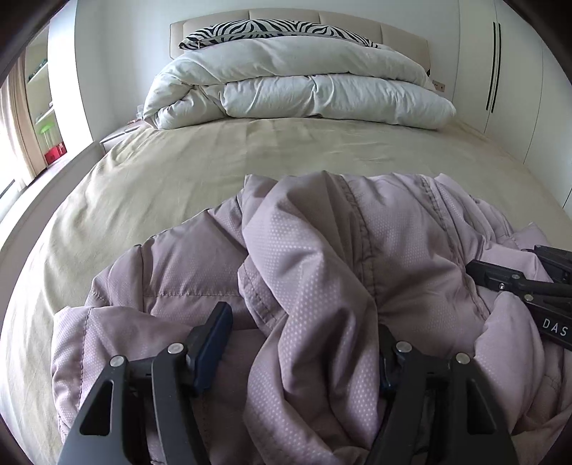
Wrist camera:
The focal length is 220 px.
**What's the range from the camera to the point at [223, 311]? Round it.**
About 10 cm.

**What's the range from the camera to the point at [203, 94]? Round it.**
About 46 cm.

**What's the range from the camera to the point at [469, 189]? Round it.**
About 29 cm.

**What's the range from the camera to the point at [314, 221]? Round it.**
About 11 cm.

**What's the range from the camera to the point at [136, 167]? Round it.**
About 33 cm.

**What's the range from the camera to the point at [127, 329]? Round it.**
About 9 cm.

